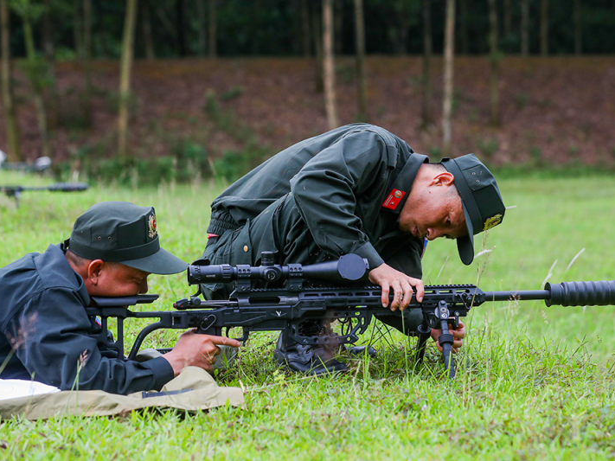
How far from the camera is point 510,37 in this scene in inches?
1614

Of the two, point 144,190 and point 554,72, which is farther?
point 554,72

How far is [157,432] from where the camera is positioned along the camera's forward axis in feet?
10.1

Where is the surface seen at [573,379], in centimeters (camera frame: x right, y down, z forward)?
(168, 94, 394)

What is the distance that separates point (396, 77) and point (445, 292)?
3282 centimetres

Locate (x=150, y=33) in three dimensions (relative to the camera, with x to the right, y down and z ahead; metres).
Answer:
(-9.43, -11.83, 38.02)

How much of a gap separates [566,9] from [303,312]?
48.7 meters

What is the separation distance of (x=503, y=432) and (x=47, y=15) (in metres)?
26.9

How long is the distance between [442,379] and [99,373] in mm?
1979

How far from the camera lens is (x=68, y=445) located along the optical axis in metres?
2.87

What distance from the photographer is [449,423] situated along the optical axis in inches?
122

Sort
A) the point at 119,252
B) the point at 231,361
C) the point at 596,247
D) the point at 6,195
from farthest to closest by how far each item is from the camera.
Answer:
the point at 596,247
the point at 6,195
the point at 231,361
the point at 119,252

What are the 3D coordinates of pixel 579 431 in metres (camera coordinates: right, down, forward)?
(1.28, 0.95, 2.94)

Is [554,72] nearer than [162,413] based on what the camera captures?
No

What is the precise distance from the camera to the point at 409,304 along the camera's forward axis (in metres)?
3.73

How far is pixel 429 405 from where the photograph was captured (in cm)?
329

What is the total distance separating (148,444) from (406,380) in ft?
5.03

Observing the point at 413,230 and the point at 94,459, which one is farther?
the point at 413,230

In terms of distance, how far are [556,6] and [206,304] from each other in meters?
48.7

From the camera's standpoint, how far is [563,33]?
46801mm

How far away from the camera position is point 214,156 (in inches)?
1101

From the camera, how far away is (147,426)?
10.3 feet

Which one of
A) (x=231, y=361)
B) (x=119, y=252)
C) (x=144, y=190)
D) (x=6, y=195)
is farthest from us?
(x=144, y=190)
